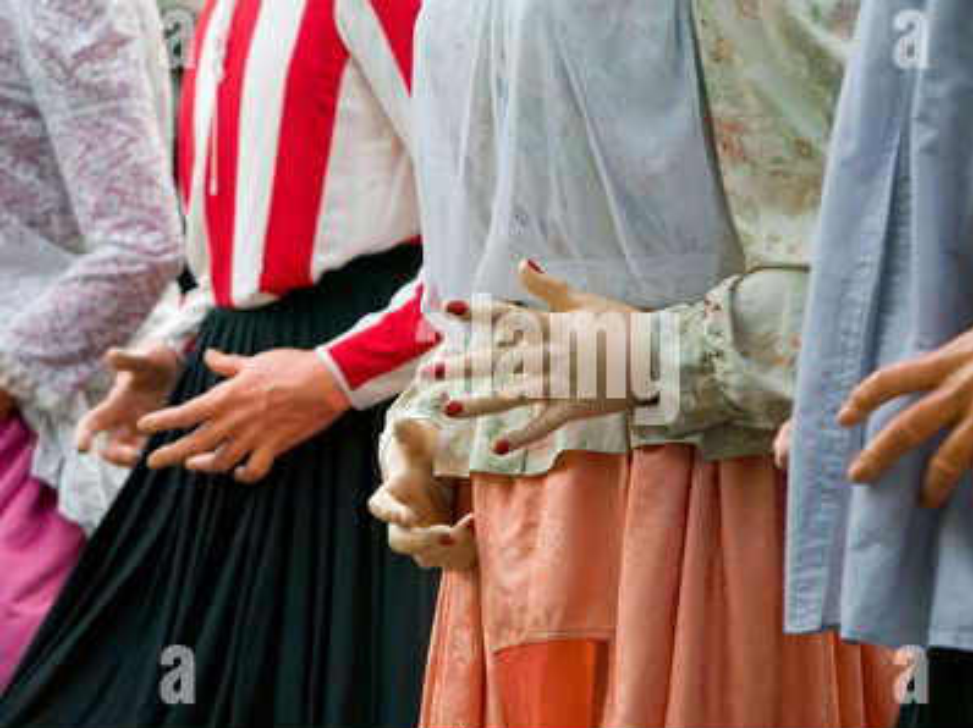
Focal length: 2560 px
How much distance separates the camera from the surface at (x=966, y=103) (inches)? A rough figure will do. It's roughly 111in from the lens.
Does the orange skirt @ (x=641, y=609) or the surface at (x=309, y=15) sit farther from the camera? Farther: the surface at (x=309, y=15)
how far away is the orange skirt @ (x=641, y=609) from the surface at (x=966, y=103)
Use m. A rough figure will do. About 0.78m.
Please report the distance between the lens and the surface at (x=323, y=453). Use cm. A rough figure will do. About 432cm.
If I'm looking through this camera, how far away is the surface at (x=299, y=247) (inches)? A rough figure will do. About 168in.
